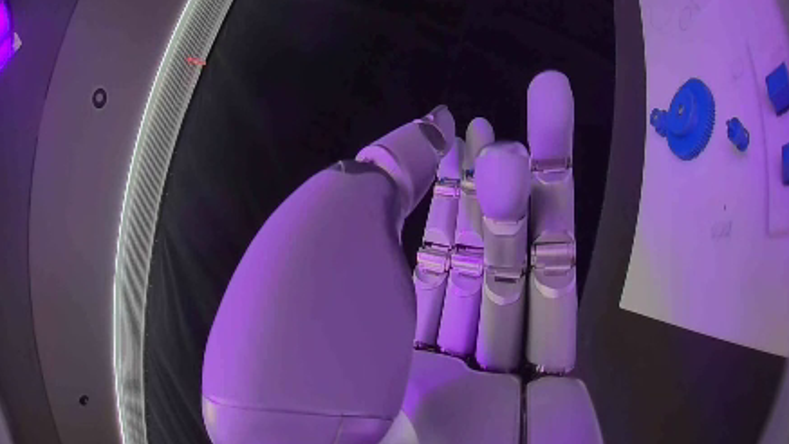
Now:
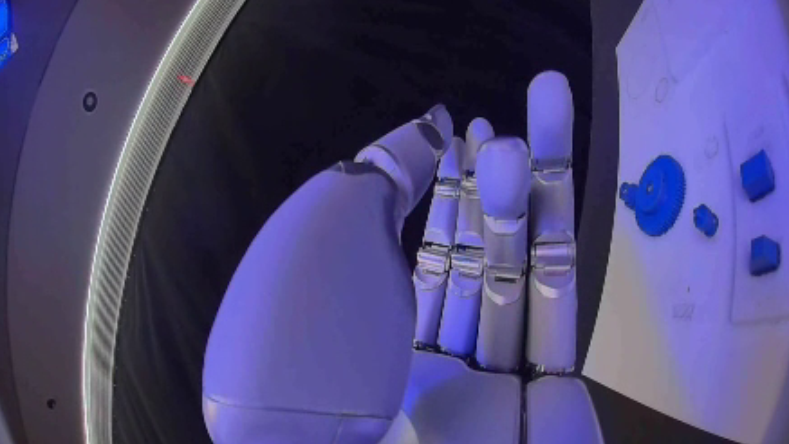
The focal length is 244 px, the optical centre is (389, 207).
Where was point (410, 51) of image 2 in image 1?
[423, 1]
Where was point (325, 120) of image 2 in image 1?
[341, 78]
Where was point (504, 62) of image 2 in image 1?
[520, 5]
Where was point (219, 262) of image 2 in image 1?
[242, 234]
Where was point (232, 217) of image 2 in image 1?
[252, 188]
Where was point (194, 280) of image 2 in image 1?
[218, 256]
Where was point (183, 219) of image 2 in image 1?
[203, 198]
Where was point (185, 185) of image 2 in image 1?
[202, 164]
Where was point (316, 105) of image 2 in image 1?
[330, 65]
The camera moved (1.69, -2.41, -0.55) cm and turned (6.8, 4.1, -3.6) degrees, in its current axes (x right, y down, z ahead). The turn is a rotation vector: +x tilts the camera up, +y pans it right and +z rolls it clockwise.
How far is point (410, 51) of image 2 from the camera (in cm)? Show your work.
Match in image 1: (423, 1)
Lens distortion: too large to triangulate
Depth by eye ≈ 70.6 cm
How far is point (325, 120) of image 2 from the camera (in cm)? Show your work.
Match in image 1: (341, 78)
Lens distortion: too large to triangulate
Depth by eye ≈ 73.5 cm
